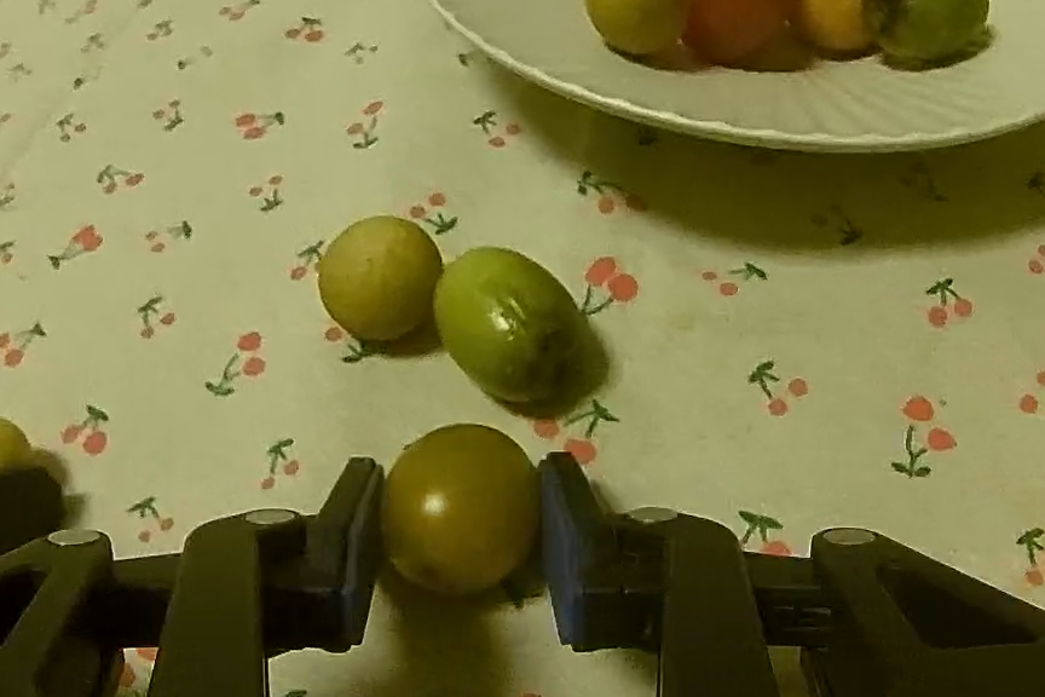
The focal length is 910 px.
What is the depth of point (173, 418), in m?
0.197
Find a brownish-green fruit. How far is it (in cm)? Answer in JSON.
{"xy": [460, 508], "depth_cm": 12.7}
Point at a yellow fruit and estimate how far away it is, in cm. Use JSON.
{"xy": [381, 278], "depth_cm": 18.6}
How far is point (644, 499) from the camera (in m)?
0.165
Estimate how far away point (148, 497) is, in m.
0.183
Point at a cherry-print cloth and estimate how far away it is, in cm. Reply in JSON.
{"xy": [950, 393], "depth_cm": 16.4}
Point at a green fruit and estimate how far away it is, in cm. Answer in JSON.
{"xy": [508, 323], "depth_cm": 17.3}
